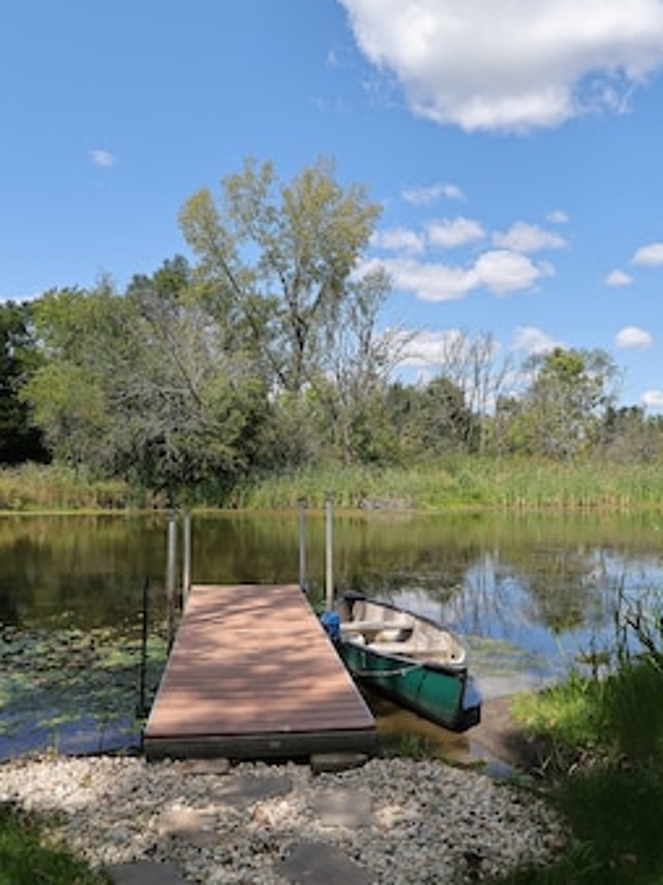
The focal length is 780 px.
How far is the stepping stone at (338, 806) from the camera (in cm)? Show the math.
Edge pixels: (310, 806), (372, 806)
Actual size ~ 29.0 cm
Size in pixels = 372 - 310 = 62 px
Distance from the camera = focal length * actual size / size in pixels = 780 * 29.0 / 62 = 364.8 cm
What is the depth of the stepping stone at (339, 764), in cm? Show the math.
Edge pixels: (309, 764), (369, 759)
Actual size ~ 35.8 cm
Size in pixels = sqrt((369 - 309)**2 + (764 - 759)**2) = 60 px
Distance from the camera = focal length * actual size / size in pixels = 780 * 35.8 / 60 = 465.4 cm
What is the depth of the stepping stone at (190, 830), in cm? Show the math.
Edge pixels: (160, 824), (221, 830)
Actual size ~ 27.3 cm
Size in pixels = sqrt((221 - 160)**2 + (830 - 824)**2) = 61 px
Distance from the camera = focal length * actual size / size in pixels = 780 * 27.3 / 61 = 349.1 cm
